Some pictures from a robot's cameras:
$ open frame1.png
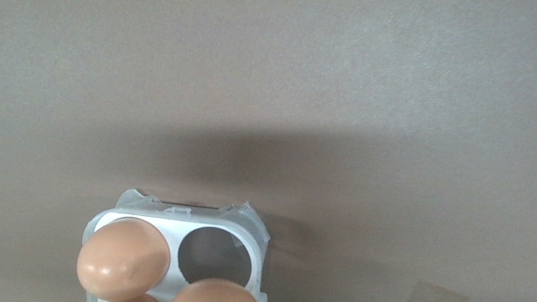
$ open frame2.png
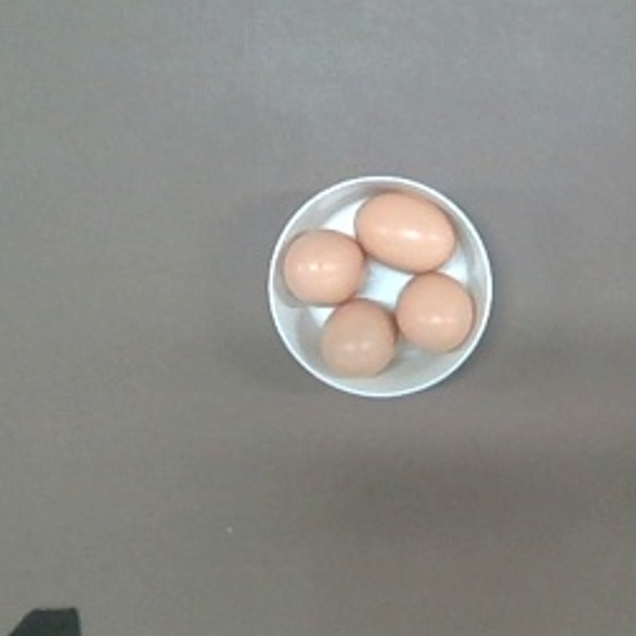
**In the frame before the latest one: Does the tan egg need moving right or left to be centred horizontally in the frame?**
right

